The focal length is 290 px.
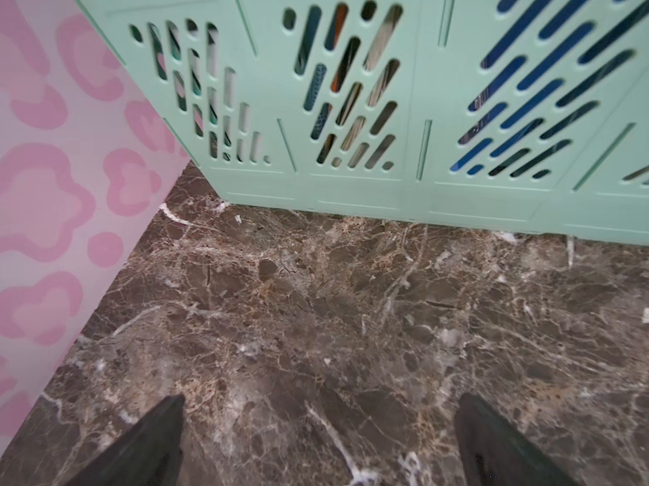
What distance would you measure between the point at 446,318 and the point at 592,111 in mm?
119

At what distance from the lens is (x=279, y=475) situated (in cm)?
16.1

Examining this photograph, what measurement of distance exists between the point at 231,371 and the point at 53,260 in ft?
0.629

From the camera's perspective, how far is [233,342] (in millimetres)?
201

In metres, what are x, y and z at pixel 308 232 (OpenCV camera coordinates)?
(-0.013, -0.008, 0.232)

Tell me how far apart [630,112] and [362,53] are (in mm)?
112

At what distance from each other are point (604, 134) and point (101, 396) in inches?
12.75

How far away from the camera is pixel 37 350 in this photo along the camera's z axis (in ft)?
0.805

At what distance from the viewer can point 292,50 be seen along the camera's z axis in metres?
0.131

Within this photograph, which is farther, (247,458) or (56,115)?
(56,115)

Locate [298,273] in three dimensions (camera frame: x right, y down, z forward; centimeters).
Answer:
(-2.0, 2.2, 21.7)

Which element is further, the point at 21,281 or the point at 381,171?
the point at 21,281

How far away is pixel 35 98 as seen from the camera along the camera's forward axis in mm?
215

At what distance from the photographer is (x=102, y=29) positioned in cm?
14.3

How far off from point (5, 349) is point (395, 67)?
34.0 cm

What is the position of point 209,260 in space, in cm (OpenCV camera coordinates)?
(-9.5, 1.4, 23.6)

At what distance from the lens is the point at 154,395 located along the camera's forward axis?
0.193 metres

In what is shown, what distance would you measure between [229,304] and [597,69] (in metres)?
0.227

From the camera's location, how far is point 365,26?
4.62 inches

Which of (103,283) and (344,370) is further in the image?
(103,283)

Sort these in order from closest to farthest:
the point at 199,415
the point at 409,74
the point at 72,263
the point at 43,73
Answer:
1. the point at 409,74
2. the point at 199,415
3. the point at 43,73
4. the point at 72,263

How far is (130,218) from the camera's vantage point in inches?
11.79

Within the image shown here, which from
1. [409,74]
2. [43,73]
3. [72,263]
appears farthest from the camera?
[72,263]
